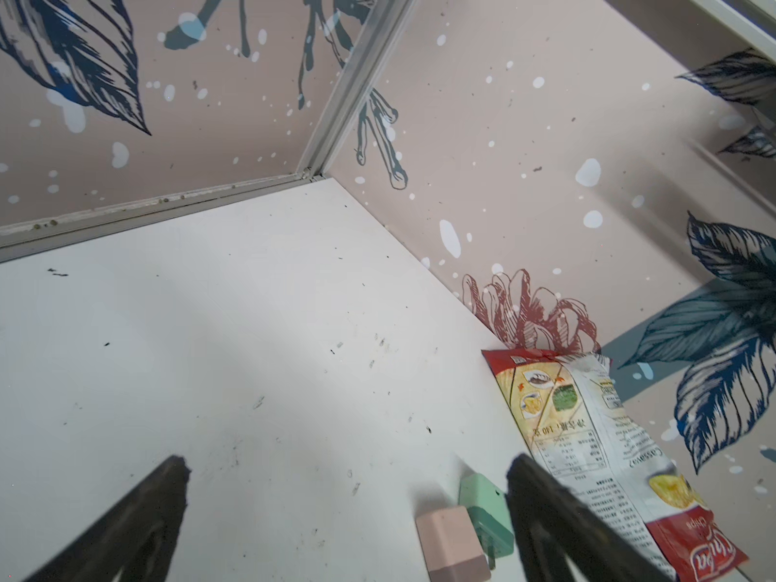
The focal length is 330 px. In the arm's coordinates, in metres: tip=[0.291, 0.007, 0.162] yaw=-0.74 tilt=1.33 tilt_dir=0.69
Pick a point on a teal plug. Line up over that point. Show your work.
Teal plug: at (480, 495)
Spot straight below the gripper: (195, 567)
Gap right in the picture ≈ 0.215 m
Gap up in the picture ≈ 0.057 m
Picture right, in the arm's axes = (cos(yaw), sin(yaw)) = (cos(-0.74), sin(-0.74)) = (0.738, -0.674)
Picture up, in the arm's axes = (-sin(yaw), cos(yaw)) = (0.674, 0.738)
Move = gap right × picture right + gap up × picture up = 0.215 × (0.738, -0.674) + 0.057 × (0.674, 0.738) = (0.197, -0.103) m
Goal = tip + move = (0.291, 0.007) + (0.197, -0.103) = (0.488, -0.096) m
Distance to move = √(0.197² + (-0.103)²) = 0.222 m
Lined up before the move (within 0.02 m)? 0.222 ≥ 0.02, so no
